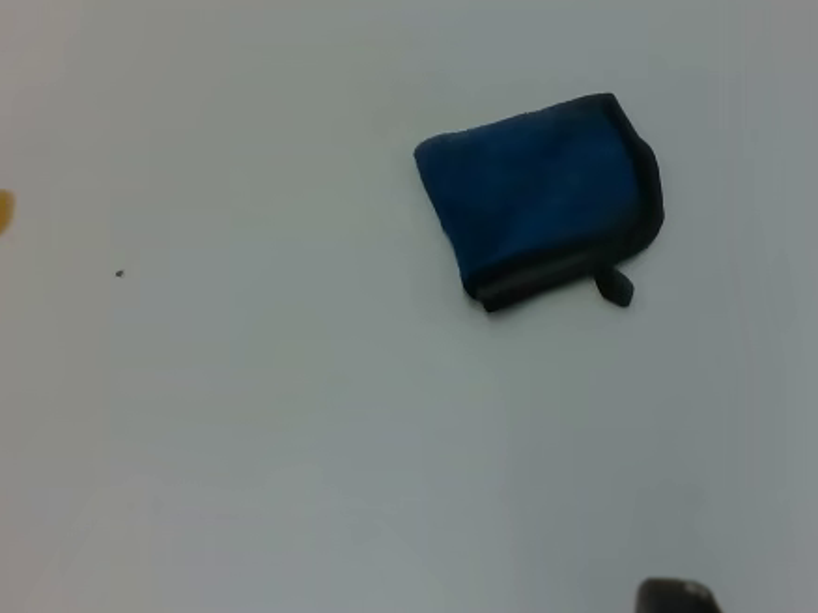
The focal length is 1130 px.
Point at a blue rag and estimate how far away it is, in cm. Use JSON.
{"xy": [546, 197], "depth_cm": 57.2}
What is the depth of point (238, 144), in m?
0.62
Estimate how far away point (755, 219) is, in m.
0.58
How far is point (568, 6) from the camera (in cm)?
66.9
